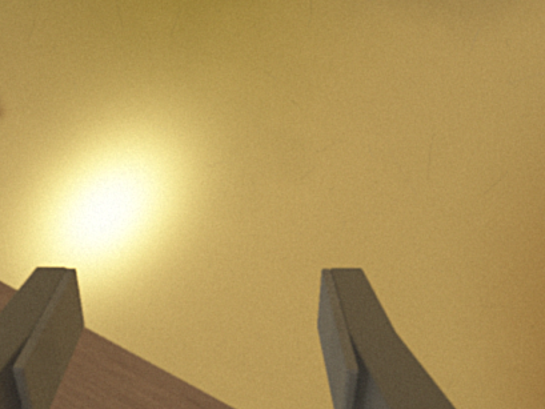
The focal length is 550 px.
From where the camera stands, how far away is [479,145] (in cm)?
25.8

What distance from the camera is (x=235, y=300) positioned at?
37.1 cm

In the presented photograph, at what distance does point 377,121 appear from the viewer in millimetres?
267

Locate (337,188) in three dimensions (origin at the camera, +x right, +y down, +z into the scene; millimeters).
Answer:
(34, -8, 295)

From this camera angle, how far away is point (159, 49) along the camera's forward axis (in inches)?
11.15

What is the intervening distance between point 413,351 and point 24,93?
0.28 meters

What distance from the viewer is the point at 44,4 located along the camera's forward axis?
0.29 meters

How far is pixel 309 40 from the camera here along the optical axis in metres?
0.26

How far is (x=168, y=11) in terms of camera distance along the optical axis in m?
0.27

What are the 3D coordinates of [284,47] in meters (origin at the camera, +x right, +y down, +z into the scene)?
(0.005, -0.072, 0.262)

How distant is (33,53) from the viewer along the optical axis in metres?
0.31

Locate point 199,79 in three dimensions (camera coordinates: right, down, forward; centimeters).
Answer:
(-3.8, -6.4, 28.5)

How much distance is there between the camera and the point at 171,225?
35.1 cm
